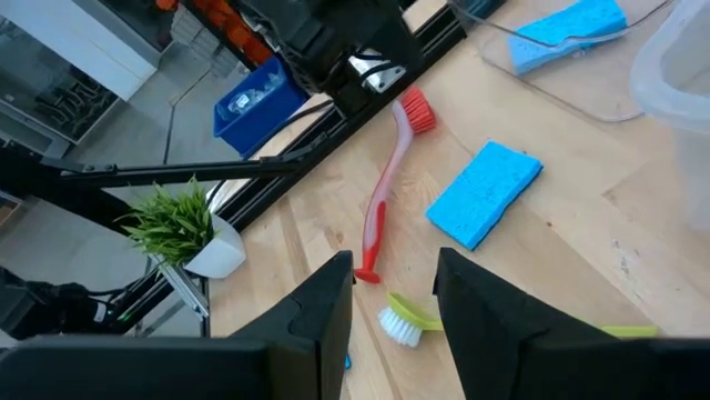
Q: Pushing it away from the image centre, which direction does the blue sponge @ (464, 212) go: left or right?
A: Right
Q: With the gripper at the image centre, which of its sides is more likely to bump the blue sponge, right or left?
A: Right
